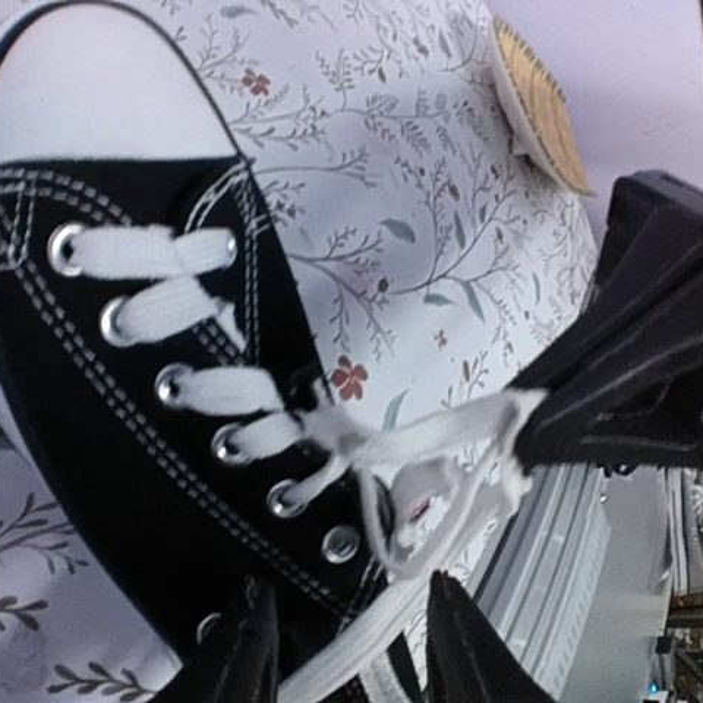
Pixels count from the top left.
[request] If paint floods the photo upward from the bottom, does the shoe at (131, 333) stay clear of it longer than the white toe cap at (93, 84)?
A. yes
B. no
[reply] B. no
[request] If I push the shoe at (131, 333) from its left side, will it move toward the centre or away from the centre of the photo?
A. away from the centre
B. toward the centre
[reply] B. toward the centre
